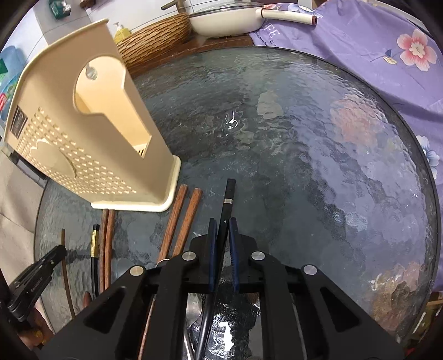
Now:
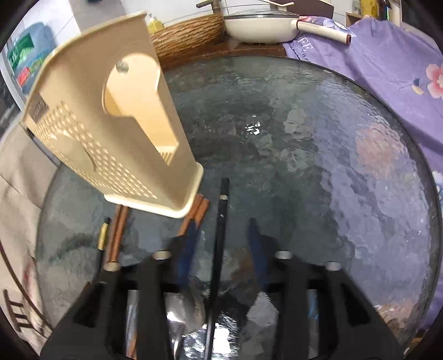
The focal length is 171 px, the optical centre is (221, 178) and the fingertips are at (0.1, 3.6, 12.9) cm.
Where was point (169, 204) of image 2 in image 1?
[151, 199]
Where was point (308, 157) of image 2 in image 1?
[282, 133]
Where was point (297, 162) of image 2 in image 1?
[272, 140]
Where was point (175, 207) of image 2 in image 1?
[158, 201]
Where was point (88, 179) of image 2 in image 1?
[72, 189]
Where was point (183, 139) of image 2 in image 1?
[156, 132]
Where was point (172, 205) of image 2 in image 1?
[154, 199]
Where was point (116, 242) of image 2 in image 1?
[107, 247]
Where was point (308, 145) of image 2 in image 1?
[281, 123]
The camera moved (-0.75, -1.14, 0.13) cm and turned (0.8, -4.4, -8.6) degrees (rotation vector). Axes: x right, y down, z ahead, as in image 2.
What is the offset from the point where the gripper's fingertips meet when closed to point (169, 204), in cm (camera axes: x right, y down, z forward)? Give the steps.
Same point in image 1: (151, 199)
Lens distortion: small
With the camera's turn undone = (151, 199) rotated by (-0.8, 4.4, 8.6) degrees = (163, 191)
Shift in y = 191 - 204 = -13 px
Pixels from centre = 191 - 178 = 13 px
Depth = (focal length * move down - pixels from centre * move ahead) / shift = (171 * (-1.14) - 13 * 0.13) / (-13) = (-194.94 - 1.69) / (-13) = -196.63 / (-13) = 15.1 cm
Right of the camera ~ -4.8 cm
Down from the camera ~ 2.4 cm
Offset = (right, down, depth) - fingertips = (-4.8, 2.4, 15.1) - (0.1, 3.6, 12.9) = (-4.9, -1.2, 2.2) cm
Between the fingers? no
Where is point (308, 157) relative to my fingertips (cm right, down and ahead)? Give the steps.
Same point in image 1: (282, 133)
Lens distortion: large, but it has little effect on this depth
With the camera's turn undone = (282, 133) rotated by (-0.8, 4.4, 8.6) degrees = (303, 145)
Shift in y = 145 - 157 = -12 px
Pixels from centre = 145 - 178 = -33 px
Depth = (focal length * move down - pixels from centre * move ahead) / shift = (171 * (-1.14) - (-33) * 0.13) / (-12) = (-194.94 - (-4.29)) / (-12) = -190.65 / (-12) = 15.9 cm
Right of the camera ~ 8.9 cm
Down from the camera ~ -2.2 cm
Offset = (right, down, depth) - fingertips = (8.9, -2.2, 15.9) - (0.1, 3.6, 12.9) = (8.8, -5.8, 3.0) cm
Between the fingers? no
